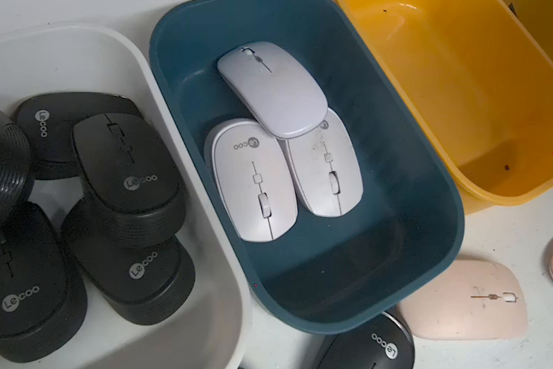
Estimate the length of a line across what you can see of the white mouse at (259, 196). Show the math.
Actual size: about 9.2 cm
Edge pixels: (232, 119), (274, 239)
Apparent size = sqrt((274 - 232)^2 + (239 - 119)^2) = 127 px
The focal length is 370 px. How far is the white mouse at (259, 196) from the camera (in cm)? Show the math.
Depth = focal length * actual size / apparent size = 370 * 9.2 / 127 = 26.8 cm
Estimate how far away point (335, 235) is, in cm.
30.7
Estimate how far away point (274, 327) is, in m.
0.275
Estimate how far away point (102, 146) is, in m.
0.240
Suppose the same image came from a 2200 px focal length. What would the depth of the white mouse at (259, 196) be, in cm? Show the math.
Depth = focal length * actual size / apparent size = 2200 * 9.2 / 127 = 159.4 cm
